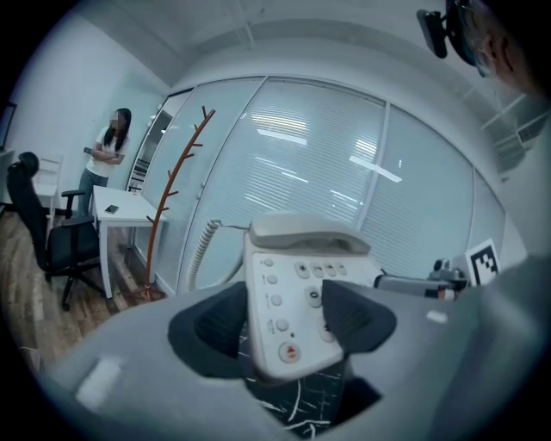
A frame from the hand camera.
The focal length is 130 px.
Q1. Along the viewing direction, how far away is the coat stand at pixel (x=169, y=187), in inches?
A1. ~30.1 inches

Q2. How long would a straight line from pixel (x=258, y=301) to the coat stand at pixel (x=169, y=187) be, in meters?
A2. ~1.070 meters

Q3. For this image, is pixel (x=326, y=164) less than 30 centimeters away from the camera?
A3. No

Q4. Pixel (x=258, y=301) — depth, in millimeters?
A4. ~87 millimeters

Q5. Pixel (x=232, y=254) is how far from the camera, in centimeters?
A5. ~89.1 centimeters

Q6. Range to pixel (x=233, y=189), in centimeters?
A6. ~91.7 centimeters

